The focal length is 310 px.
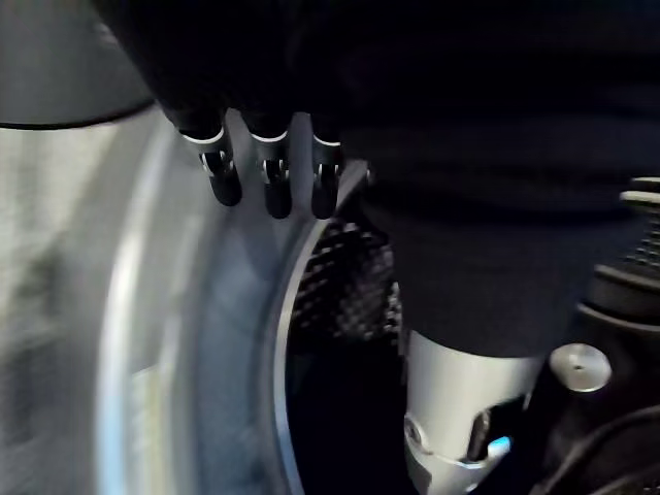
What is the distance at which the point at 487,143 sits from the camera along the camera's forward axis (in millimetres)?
52

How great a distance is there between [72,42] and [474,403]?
0.663 ft

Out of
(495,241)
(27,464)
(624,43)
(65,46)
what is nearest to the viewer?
(624,43)

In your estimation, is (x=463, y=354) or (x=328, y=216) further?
(x=328, y=216)

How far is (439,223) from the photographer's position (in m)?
0.064

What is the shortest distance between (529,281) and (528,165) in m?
0.027

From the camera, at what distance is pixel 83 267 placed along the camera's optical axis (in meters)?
0.190

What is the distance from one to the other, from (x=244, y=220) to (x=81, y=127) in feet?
0.368

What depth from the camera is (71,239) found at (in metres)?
0.193

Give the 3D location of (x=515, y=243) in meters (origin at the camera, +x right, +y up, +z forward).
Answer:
(0.035, 0.003, 0.061)

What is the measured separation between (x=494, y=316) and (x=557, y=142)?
0.042 metres

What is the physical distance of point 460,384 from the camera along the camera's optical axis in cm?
9.0

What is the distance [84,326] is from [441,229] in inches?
8.46

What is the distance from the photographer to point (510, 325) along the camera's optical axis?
0.076m

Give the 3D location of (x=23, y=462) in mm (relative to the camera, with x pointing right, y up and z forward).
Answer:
(-176, -115, 170)

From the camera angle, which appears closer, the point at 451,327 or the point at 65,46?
the point at 451,327

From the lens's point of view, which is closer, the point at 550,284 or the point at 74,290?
the point at 550,284

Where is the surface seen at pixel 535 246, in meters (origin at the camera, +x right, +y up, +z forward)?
(0.039, 0.002, 0.061)

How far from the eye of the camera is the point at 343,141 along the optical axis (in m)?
0.067

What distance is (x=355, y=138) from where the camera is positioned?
64 mm

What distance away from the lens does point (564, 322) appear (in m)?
0.076

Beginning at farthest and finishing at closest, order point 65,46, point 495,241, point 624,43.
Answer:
point 65,46
point 495,241
point 624,43
